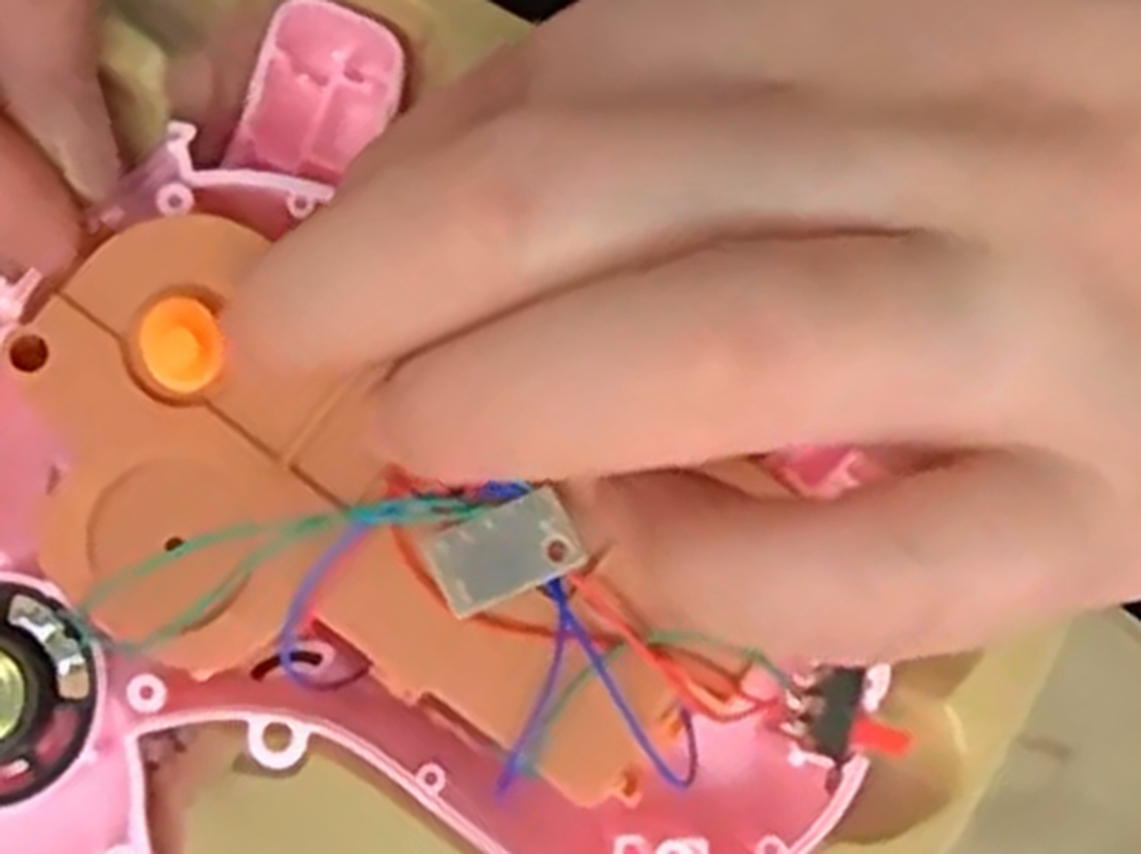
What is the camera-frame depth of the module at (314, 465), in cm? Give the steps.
Opposite edges: (140, 221), (591, 803)
Actual size across the view: about 8.4 cm
Size in the image = sqrt((591 - 140)^2 + (803 - 221)^2) = 736 px
Focal length: about 1510 px
Depth = focal length * actual size / size in the image = 1510 * 8.4 / 736 = 17.2 cm
